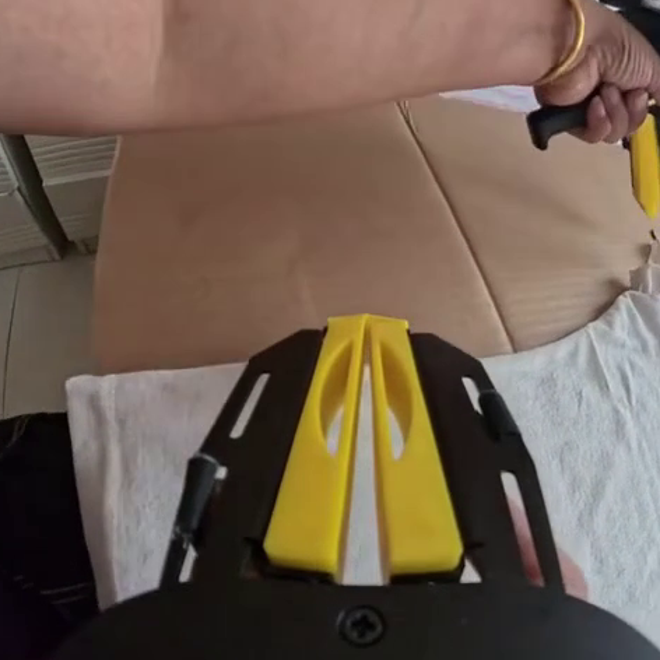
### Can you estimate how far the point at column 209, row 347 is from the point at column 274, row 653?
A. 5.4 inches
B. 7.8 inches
B.

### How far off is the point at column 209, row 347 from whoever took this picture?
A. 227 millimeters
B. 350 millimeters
A.

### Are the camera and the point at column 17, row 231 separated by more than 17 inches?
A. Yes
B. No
A.

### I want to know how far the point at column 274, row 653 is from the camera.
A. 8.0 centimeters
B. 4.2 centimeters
B.

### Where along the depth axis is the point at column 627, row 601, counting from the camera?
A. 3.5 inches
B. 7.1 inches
B.

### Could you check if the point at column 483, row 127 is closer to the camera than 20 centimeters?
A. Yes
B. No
B.

